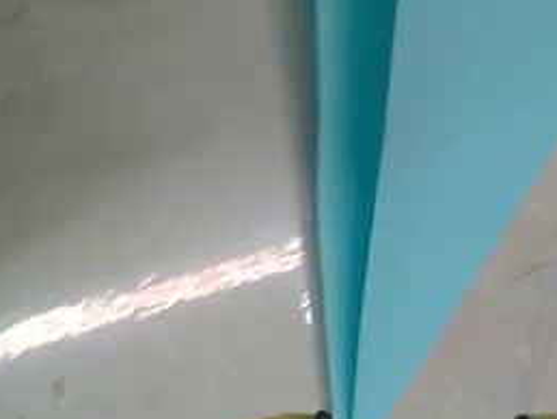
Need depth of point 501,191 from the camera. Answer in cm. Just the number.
16.2
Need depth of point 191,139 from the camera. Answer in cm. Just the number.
13.2
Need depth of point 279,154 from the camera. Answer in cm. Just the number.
13.9
